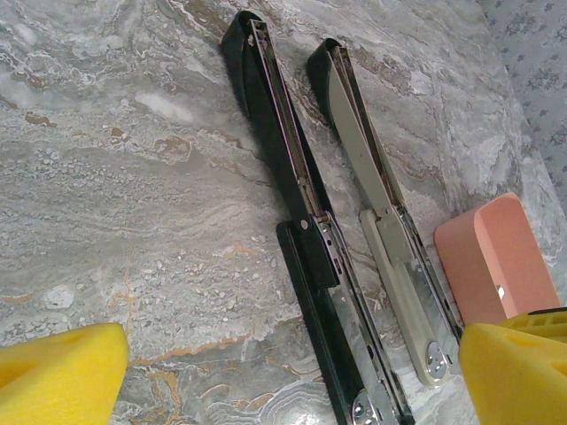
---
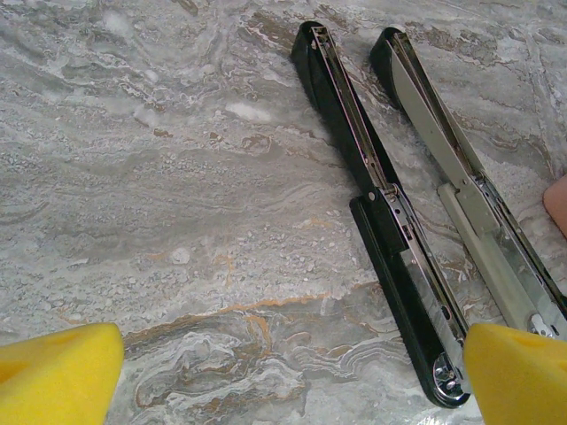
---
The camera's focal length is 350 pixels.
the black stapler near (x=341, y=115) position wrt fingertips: right 34 millimetres, up 28 millimetres, forward 182 millimetres
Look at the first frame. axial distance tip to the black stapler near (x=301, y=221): 121 millimetres
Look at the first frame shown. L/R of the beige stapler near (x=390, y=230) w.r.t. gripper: right
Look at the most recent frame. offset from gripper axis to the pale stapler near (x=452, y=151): right 122 millimetres, up 0 millimetres
